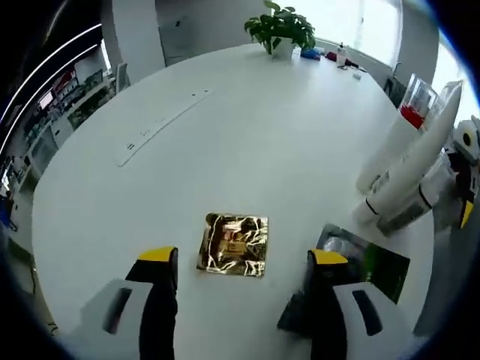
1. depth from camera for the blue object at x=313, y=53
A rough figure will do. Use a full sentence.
The camera depth at the blue object at x=313, y=53 is 27 inches.
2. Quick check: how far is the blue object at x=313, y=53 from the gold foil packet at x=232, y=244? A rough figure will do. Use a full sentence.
distance from the blue object at x=313, y=53 to the gold foil packet at x=232, y=244 is roughly 44 inches
